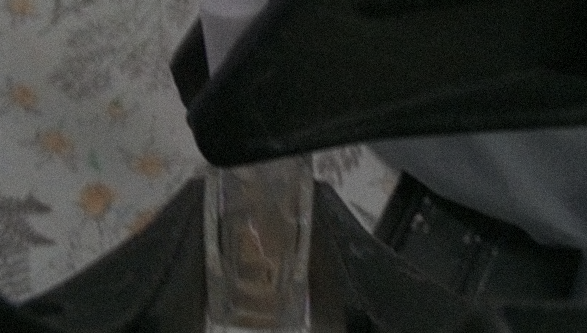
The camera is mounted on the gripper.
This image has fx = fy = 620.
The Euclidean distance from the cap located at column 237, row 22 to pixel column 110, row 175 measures 0.286 m.
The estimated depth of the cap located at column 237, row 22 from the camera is 0.098 m.
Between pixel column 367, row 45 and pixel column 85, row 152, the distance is 0.304 m.
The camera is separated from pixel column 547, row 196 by 0.392 m.
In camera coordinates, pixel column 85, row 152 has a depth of 0.365 m.
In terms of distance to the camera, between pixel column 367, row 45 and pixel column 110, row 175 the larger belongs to pixel column 110, row 175.
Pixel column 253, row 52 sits 0.093 m from the camera.
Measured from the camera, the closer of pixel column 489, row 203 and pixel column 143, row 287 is pixel column 143, row 287.
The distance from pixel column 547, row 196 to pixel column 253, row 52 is 0.342 m.
